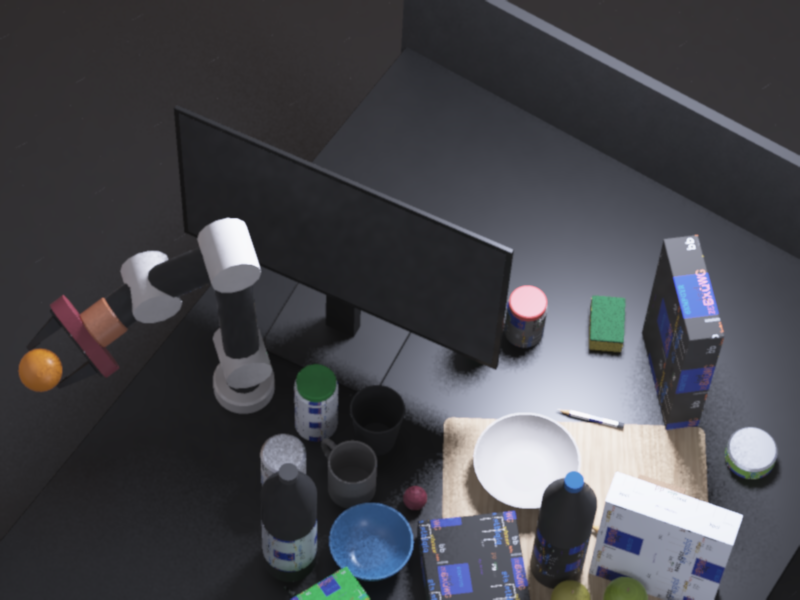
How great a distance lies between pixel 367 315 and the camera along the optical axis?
4143 mm

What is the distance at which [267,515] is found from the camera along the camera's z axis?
371.0 cm

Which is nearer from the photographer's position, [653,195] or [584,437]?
[584,437]

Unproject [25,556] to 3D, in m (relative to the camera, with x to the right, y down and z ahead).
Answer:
(-0.613, 0.420, 3.898)

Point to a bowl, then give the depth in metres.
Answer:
[371,541], 3.927 metres

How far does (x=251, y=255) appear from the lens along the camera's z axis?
12.048 ft

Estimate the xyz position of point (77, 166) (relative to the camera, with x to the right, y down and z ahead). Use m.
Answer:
(-0.696, -0.288, 5.141)

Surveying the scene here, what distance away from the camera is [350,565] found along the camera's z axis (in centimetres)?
389.7

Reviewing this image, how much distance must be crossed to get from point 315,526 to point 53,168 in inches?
63.81

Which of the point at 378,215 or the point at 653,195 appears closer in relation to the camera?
the point at 378,215

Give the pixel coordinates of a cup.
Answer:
(377, 417)

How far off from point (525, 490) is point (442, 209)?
1.894 ft

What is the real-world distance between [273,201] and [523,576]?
729 millimetres

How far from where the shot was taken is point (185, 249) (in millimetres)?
5041

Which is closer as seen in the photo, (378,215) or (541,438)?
(378,215)

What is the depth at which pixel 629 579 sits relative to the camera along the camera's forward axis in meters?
3.84

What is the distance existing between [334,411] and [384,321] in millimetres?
244

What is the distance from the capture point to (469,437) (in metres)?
4.04

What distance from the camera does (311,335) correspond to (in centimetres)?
411.9
